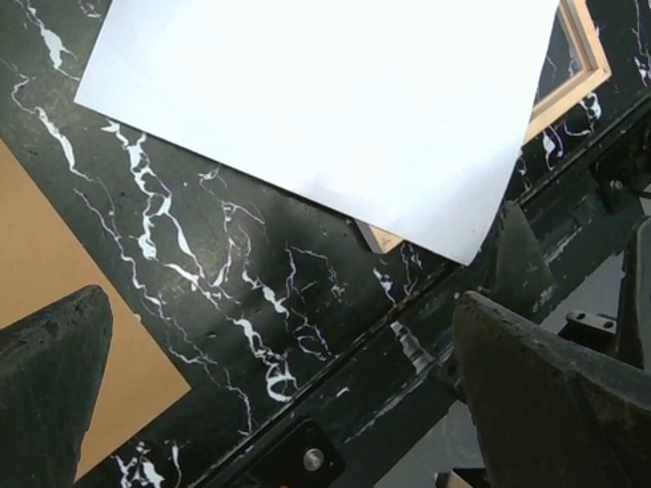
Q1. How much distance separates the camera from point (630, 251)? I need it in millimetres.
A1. Depth: 279 mm.

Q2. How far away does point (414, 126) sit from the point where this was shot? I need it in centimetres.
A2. The depth is 54.3 cm.

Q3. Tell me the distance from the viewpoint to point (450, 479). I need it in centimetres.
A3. Roughly 32.4 cm.

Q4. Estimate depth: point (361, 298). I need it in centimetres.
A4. That's 53.5 cm.

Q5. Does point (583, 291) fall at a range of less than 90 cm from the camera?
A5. Yes

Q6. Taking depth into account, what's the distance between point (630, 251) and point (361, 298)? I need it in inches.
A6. My estimate is 11.1 in.

